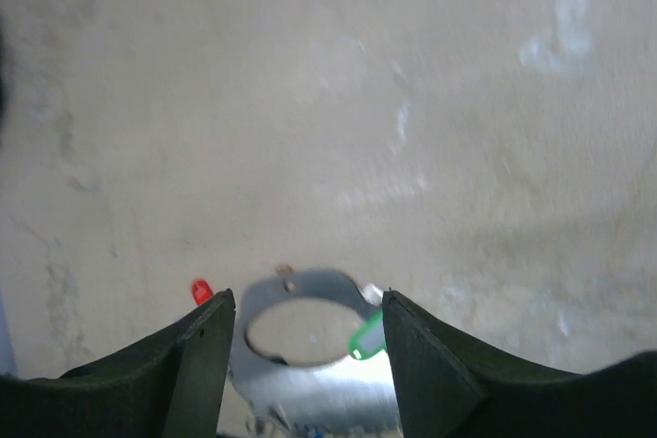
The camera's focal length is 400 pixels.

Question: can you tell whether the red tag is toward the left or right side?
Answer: left

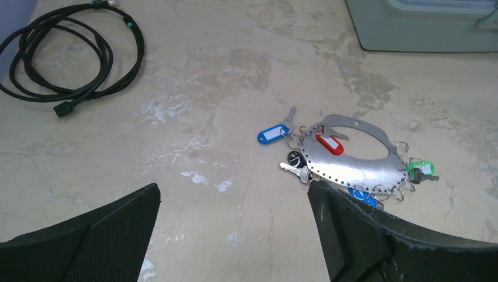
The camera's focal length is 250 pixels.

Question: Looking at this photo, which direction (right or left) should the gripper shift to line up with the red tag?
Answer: right

